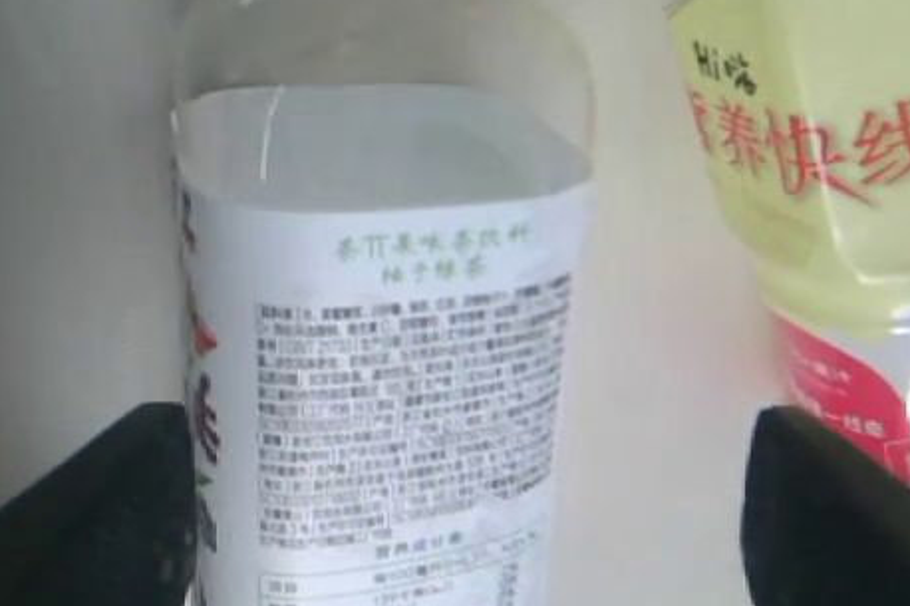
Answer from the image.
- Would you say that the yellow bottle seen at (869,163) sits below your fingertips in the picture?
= no
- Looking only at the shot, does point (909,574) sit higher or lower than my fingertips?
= lower
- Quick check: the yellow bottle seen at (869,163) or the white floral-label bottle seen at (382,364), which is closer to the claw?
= white floral-label bottle
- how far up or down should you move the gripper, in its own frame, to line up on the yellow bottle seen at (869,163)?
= 2.3 cm up
